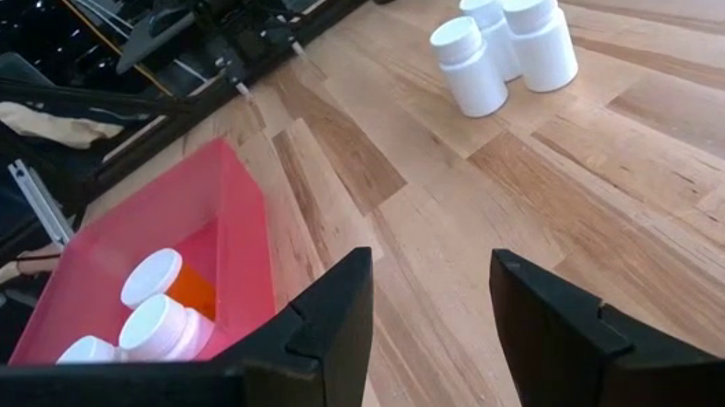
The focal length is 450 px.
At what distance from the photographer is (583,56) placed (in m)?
0.34

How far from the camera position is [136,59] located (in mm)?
1152

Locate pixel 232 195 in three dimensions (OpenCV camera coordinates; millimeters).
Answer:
(-105, -7, 367)

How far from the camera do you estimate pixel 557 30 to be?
0.30 m

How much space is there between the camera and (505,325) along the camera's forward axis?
9.2 cm

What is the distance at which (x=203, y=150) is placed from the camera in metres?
0.43

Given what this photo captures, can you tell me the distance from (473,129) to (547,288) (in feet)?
0.94

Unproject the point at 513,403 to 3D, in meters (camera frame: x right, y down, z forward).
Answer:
(0.070, 0.093, 0.203)

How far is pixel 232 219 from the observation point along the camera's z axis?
1.121 ft

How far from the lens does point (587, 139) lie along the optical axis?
0.28 meters

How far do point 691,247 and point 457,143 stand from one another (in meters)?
0.18

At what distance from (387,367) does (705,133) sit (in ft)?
0.74

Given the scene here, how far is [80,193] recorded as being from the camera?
740 mm

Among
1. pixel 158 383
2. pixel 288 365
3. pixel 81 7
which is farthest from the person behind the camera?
pixel 81 7

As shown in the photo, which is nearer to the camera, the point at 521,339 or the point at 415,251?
the point at 521,339

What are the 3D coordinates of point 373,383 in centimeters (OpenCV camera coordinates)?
(0.7, 10.0, 25.0)

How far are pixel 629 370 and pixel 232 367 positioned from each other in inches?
1.80

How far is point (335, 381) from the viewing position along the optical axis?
0.225ft

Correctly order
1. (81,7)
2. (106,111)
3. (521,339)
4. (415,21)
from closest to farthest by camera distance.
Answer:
(521,339) < (415,21) < (106,111) < (81,7)

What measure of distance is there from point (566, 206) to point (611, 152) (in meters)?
0.05

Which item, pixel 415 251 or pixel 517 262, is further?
pixel 415 251

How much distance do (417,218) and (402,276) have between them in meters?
0.05
